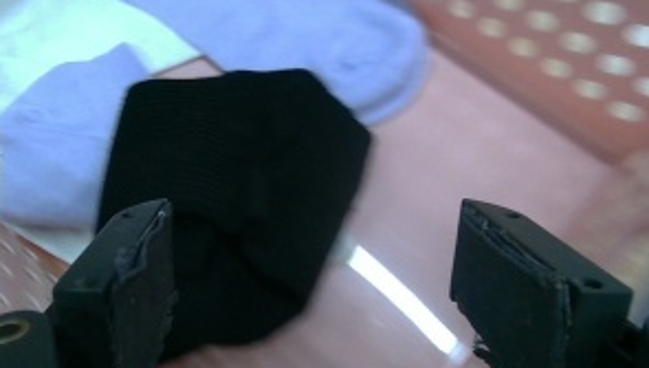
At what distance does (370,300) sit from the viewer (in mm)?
190

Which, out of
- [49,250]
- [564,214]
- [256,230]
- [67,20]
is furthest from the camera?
[67,20]

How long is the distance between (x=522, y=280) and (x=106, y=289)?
64 millimetres

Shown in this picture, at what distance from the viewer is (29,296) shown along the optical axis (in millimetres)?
141

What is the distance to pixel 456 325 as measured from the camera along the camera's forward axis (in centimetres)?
18.8

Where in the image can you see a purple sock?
(269, 1)

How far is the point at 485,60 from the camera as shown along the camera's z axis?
22.0cm

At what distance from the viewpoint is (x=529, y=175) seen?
209 mm

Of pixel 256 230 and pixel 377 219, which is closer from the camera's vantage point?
pixel 256 230

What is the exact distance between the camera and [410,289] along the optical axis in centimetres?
19.2

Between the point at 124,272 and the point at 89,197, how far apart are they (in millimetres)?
125

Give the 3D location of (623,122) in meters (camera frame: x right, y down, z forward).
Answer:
(0.114, -0.023, 0.198)

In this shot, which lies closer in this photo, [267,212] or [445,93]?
[267,212]

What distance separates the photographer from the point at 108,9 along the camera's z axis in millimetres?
228

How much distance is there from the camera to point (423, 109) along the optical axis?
21.8 centimetres

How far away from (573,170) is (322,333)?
0.12 metres

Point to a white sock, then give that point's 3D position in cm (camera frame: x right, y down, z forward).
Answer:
[5, 49], at (-15.0, -6.4, 21.2)

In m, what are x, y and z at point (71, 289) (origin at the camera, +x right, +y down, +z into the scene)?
(-0.035, 0.015, 0.062)

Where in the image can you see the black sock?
[240, 195]

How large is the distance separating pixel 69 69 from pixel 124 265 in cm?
17.5
